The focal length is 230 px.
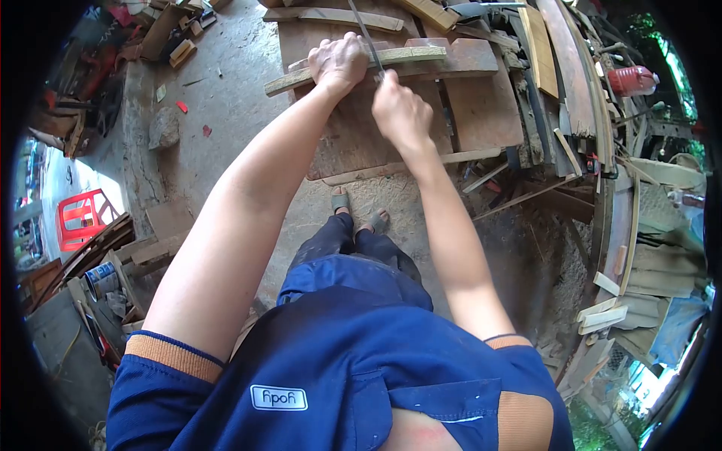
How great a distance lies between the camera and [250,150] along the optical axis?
0.569ft

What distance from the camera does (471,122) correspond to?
38.6cm

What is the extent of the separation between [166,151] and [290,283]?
4.893ft

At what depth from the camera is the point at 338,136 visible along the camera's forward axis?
0.388m

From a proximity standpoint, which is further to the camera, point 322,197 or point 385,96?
point 322,197

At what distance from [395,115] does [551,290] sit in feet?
6.843

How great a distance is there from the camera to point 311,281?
376 mm

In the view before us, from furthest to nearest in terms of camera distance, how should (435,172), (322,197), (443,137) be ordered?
(322,197)
(443,137)
(435,172)

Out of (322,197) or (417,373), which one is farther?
(322,197)

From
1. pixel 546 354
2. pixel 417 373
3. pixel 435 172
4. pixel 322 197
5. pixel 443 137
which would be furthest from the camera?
pixel 546 354

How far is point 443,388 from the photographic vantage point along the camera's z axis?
12.6cm

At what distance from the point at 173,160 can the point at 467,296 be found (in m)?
1.695

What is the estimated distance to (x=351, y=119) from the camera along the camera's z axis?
0.381 metres

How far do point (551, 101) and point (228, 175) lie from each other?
75.8 cm

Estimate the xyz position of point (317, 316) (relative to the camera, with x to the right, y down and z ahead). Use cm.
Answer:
(-4.5, 8.0, 19.5)

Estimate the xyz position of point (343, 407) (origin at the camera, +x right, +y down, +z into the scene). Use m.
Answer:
(-0.016, 0.118, 0.117)

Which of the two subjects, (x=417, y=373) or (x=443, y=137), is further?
(x=443, y=137)

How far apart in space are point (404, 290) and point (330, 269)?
0.133 meters

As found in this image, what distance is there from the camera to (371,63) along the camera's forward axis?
315 millimetres

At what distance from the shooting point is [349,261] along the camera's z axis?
399mm

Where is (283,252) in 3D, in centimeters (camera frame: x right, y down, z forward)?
(-48.8, 14.5, 127.0)

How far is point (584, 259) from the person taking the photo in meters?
0.991

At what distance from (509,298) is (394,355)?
5.691ft
